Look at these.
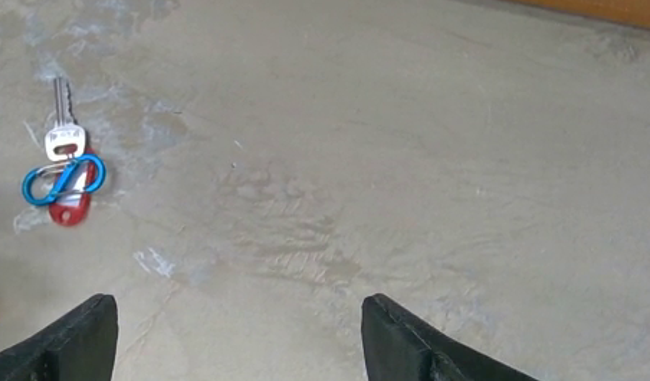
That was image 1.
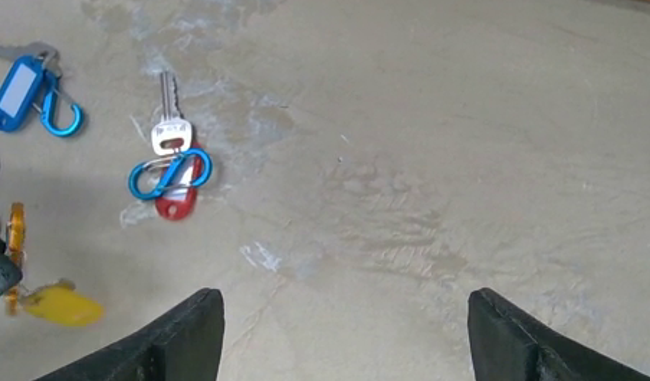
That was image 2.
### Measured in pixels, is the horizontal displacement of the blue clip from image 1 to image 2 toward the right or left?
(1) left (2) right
2

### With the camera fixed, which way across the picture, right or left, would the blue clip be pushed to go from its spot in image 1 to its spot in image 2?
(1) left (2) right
2

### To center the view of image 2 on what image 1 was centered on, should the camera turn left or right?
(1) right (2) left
1

